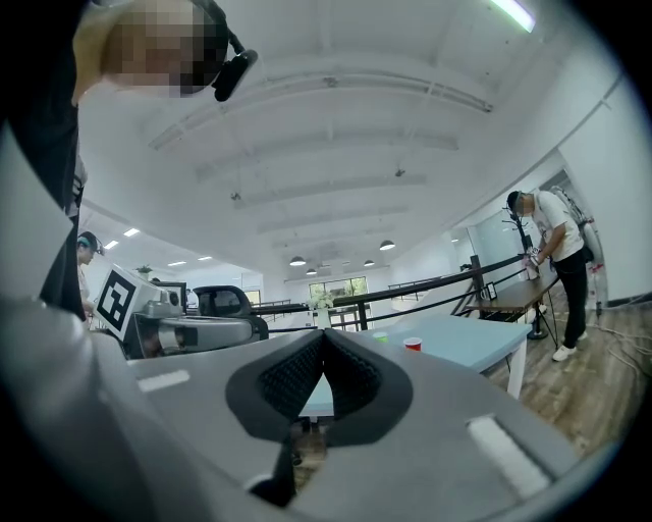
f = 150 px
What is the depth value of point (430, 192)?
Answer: Roughly 377 cm
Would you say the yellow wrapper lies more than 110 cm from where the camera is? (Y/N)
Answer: Not found
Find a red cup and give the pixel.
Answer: (412, 345)
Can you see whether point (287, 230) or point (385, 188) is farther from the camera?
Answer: Point (287, 230)
